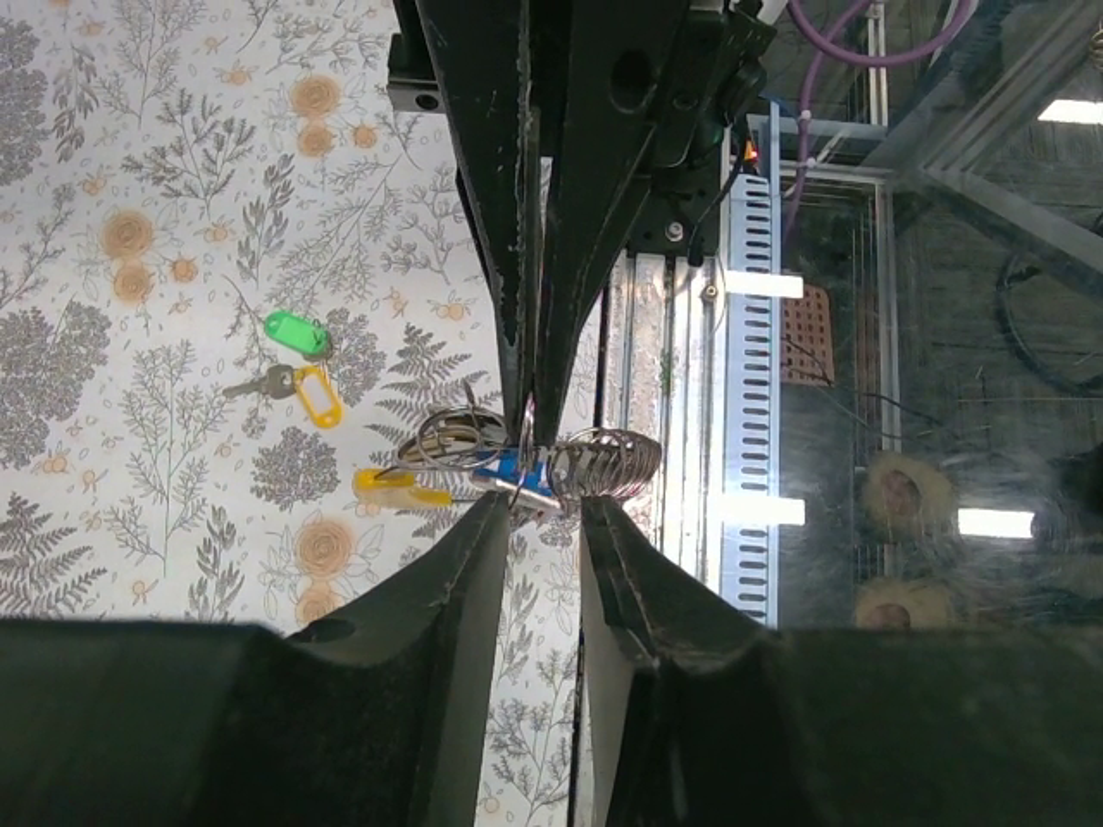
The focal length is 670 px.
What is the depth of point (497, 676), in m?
0.446
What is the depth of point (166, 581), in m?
0.454
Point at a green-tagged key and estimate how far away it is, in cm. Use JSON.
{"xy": [300, 335], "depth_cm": 48.8}
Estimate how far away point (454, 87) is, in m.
0.117
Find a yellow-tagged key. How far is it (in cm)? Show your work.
Position in the image: (316, 391)
Edge pixels: (302, 366), (334, 425)
Size in the image = √((334 - 302)² + (425 - 366)²) = 67 px
True size ≈ 5.0 cm
Depth = focal length · true size / size in the image = 670 · 5.0 / 67 = 50.0 cm
